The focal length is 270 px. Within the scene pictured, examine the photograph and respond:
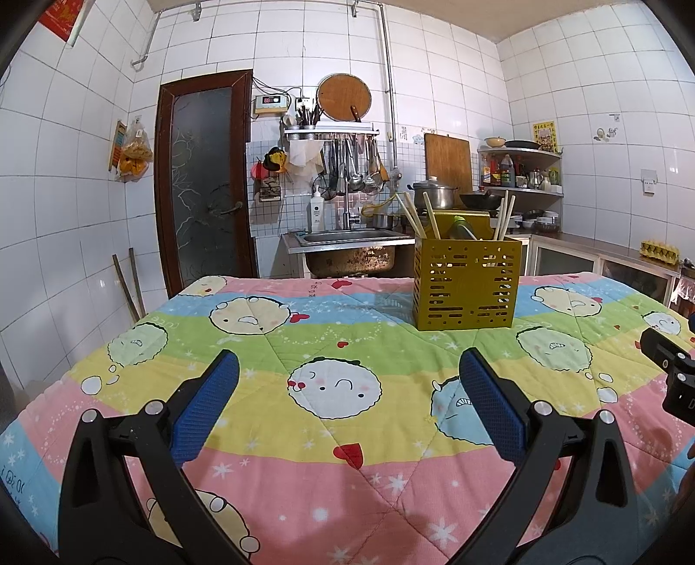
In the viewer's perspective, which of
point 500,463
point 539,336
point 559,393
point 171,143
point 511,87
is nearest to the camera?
point 500,463

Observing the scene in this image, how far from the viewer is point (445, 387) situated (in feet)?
0.787

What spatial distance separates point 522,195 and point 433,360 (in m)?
2.338

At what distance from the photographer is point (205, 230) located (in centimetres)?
150.0

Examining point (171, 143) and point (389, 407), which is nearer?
point (389, 407)

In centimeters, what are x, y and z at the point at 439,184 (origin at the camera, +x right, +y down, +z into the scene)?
(52.3, -52.5, 140.7)

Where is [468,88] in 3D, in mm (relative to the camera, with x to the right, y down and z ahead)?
(1034, -1606, 1708)

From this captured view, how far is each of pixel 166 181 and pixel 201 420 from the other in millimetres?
1792

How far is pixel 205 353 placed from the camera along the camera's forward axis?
29.5cm

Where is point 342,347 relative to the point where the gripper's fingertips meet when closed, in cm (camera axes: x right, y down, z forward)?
(-0.6, 5.3, 19.7)

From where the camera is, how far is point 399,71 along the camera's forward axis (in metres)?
1.531

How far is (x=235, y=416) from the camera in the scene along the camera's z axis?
0.669 ft

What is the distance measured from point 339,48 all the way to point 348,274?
5.216 ft

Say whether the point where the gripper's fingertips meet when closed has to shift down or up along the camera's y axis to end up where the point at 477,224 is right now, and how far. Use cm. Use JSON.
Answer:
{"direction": "up", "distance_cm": 11.9}

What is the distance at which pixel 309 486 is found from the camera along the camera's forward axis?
141mm

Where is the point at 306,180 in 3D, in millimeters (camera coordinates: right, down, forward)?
(-249, -585, 1551)

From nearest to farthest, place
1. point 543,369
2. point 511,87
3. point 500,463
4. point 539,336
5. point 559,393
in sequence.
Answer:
1. point 500,463
2. point 559,393
3. point 543,369
4. point 539,336
5. point 511,87

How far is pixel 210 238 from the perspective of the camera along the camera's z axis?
1522 mm

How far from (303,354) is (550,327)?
36.3 cm

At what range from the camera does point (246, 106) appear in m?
1.348

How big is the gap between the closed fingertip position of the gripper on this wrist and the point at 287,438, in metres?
0.120

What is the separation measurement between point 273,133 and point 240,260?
0.825m

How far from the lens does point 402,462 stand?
16.0 cm

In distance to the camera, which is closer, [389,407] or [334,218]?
[389,407]

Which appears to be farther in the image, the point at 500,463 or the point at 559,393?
the point at 559,393

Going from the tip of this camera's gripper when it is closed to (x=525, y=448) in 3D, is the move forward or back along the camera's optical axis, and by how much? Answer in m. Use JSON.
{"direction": "back", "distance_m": 0.080}

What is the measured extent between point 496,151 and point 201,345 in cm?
228.2
